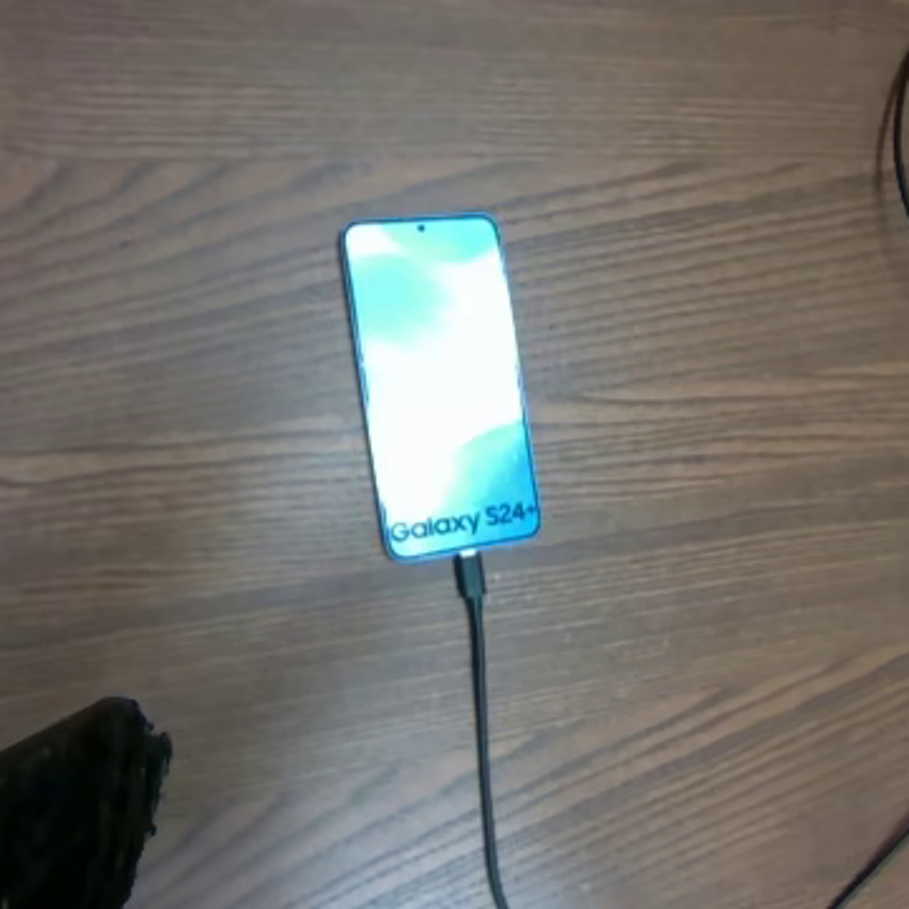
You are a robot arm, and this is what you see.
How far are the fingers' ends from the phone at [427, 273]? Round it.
The distance from the fingertips to the phone is 0.32 meters.
